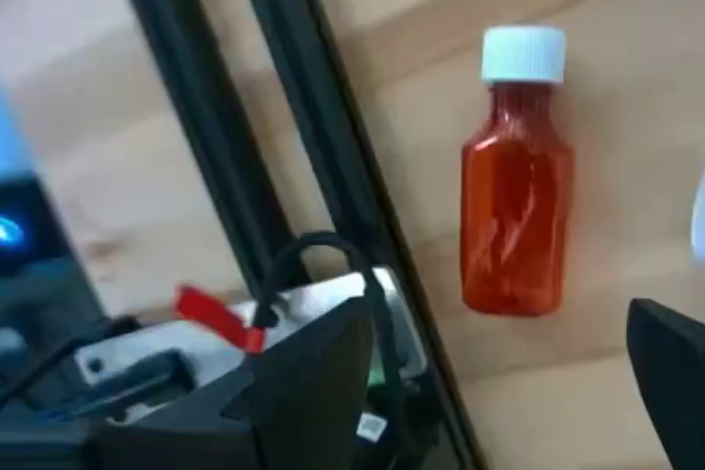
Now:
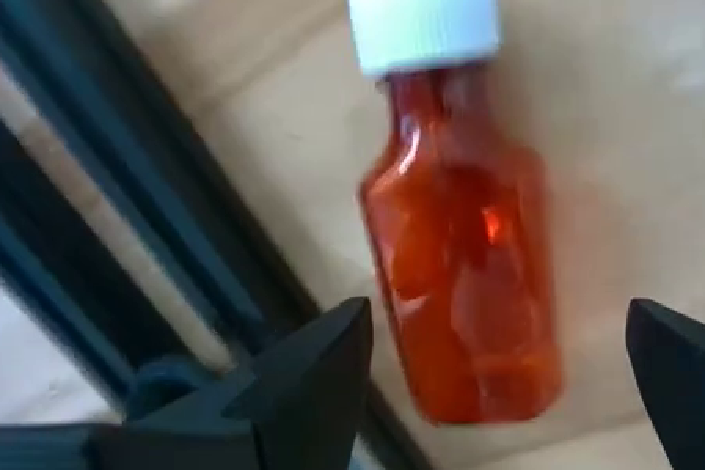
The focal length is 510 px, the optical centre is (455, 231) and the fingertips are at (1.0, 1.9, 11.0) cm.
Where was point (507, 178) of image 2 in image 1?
[556, 161]
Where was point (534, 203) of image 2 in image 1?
[568, 182]
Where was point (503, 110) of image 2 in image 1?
[558, 121]
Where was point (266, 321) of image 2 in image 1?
[377, 230]
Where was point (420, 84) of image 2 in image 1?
[512, 95]
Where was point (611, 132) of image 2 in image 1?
[621, 148]
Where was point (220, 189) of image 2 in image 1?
[363, 142]
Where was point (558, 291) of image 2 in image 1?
[569, 240]
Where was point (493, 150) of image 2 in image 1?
[551, 142]
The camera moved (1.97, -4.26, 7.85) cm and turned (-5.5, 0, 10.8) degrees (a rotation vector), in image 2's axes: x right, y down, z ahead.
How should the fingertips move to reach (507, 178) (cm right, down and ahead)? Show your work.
Match in image 1: (556, 161)
Lens distortion: small
Corrected for the turn = (556, 161) rotated by (5.5, 0, -10.8) degrees = (538, 92)
Parallax in y = 92 - 178 = -86 px
Pixels from centre = 92 - 231 = -139 px
Depth = (focal length · move down - pixels from centre · move ahead) / parallax = (510 · (-4.26) - (-139) · 7.85) / (-86) = (-2172.6 - (-1091.15)) / (-86) = -1081.45 / (-86) = 12.6 cm
Right of the camera = (x - centre x) · depth / focal length = (507 - 455) · 12.6 / 510 = 1.3 cm
Down from the camera = (y - centre y) · depth / focal length = (178 - 231) · 12.6 / 510 = -1.3 cm
From the fingertips = (right, down, depth) - fingertips = (1.3, -1.3, 12.6) - (1.0, 1.9, 11.0) = (0.3, -3.2, 1.6) cm
Between the fingers? no
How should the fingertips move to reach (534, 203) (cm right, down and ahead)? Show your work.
Match in image 1: (568, 182)
Lens distortion: small
Corrected for the turn = (568, 182) rotated by (5.5, 0, -10.8) degrees = (554, 111)
Parallax in y = 111 - 203 = -92 px
Pixels from centre = 111 - 231 = -120 px
Depth = (focal length · move down - pixels from centre · move ahead) / parallax = (510 · (-4.26) - (-120) · 7.85) / (-92) = (-2172.6 - (-942)) / (-92) = -1230.6 / (-92) = 13.4 cm
Right of the camera = (x - centre x) · depth / focal length = (534 - 455) · 13.4 / 510 = 2.1 cm
Down from the camera = (y - centre y) · depth / focal length = (203 - 231) · 13.4 / 510 = -0.7 cm
From the fingertips = (right, down, depth) - fingertips = (2.1, -0.7, 13.4) - (1.0, 1.9, 11.0) = (1.1, -2.6, 2.4) cm
Between the fingers? no
